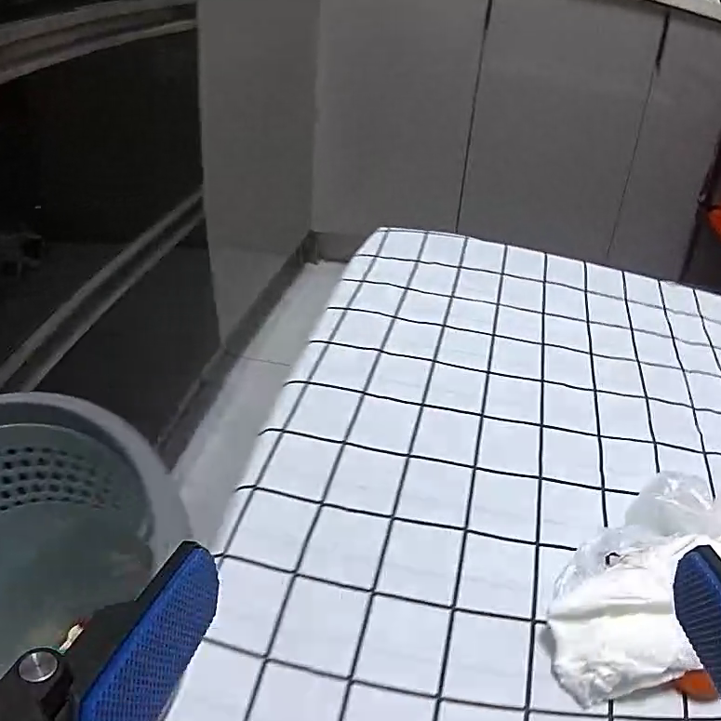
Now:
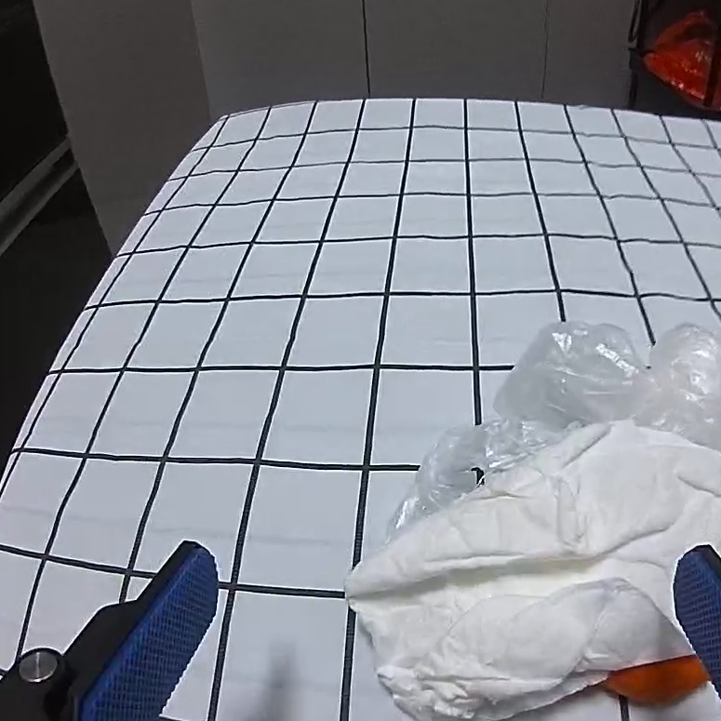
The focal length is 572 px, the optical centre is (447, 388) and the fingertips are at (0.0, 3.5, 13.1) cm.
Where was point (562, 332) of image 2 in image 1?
[672, 478]
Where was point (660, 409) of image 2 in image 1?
out of view
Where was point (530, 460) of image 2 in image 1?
[652, 551]
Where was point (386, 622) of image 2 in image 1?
[567, 633]
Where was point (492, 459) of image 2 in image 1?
[624, 548]
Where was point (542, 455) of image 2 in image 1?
[658, 549]
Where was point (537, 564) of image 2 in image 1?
[657, 606]
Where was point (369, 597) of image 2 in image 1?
[559, 618]
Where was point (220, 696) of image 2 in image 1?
[446, 676]
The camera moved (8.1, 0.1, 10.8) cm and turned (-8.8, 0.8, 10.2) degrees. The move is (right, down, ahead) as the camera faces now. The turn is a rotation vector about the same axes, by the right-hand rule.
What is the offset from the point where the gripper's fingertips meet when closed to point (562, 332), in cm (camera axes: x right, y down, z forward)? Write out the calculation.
Same point in image 1: (672, 478)
Lens distortion: too large to triangulate
Estimated depth ≈ 18.2 cm
Right of the camera = (x - centre x) × depth / focal length = (562 - 447) × 18.2 / 572 = 3.7 cm
Down from the camera = (y - centre y) × depth / focal length = (332 - 388) × 18.2 / 572 = -1.8 cm
Offset = (right, down, depth) - fingertips = (3.7, -1.8, 18.2) - (0.0, 3.5, 13.1) = (3.7, -5.3, 5.1) cm
If I closed now, would that point be between the fingertips? no
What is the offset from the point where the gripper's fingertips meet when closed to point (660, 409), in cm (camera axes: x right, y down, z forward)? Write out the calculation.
Same point in image 1: out of view, so can't triangulate
Estimated depth ≈ 16.8 cm
Right of the camera ≈ 6.5 cm
Down from the camera ≈ 0.7 cm
Offset = (right, down, depth) - fingertips = (6.5, 0.7, 16.8) - (0.0, 3.5, 13.1) = (6.5, -2.8, 3.7) cm
If I closed now, would that point be between the fingertips? no
